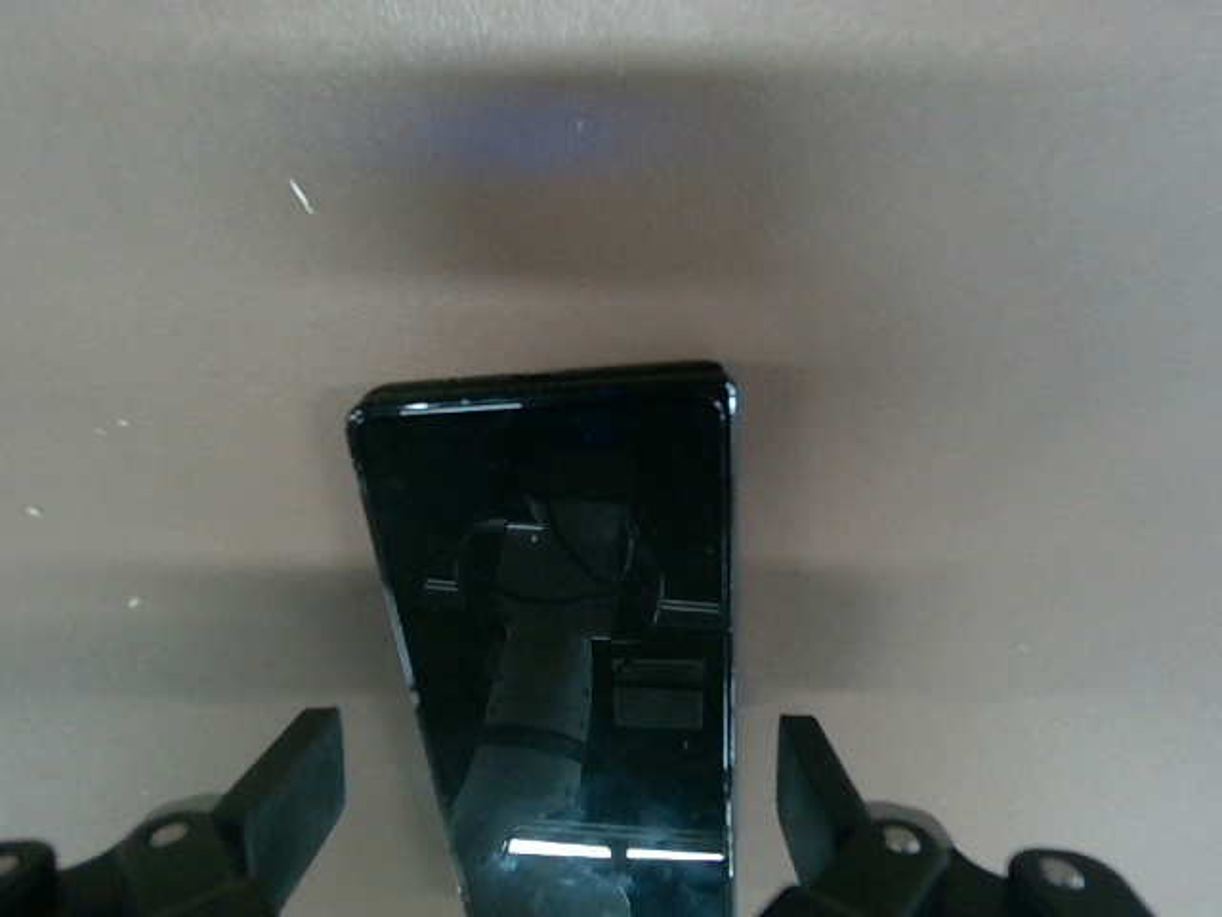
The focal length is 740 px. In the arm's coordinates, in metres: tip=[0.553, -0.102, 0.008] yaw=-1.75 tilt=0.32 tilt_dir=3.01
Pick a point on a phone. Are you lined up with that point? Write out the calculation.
Phone: pixel (564, 640)
Going straight down, the gripper lands at: (567, 727)
Error right in the picture ≈ 0.000 m
Error up in the picture ≈ 0.024 m
Picture right, in the arm's axes = (cos(yaw), sin(yaw)) = (cos(-1.75), sin(-1.75)) = (-0.178, -0.984)
Picture up, in the arm's axes = (-sin(yaw), cos(yaw)) = (0.984, -0.178)
Move = error right · picture right + error up · picture up = 0.000 · (-0.178, -0.984) + 0.024 · (0.984, -0.178) = (0.024, -0.004) m
Goal = tip + move = (0.553, -0.102) + (0.024, -0.004) = (0.577, -0.106) m
Length of the move = √(0.024² + (-0.004)²) = 0.024 m
Lined up (within 0.02 m)? 0.024 ≥ 0.02, so no
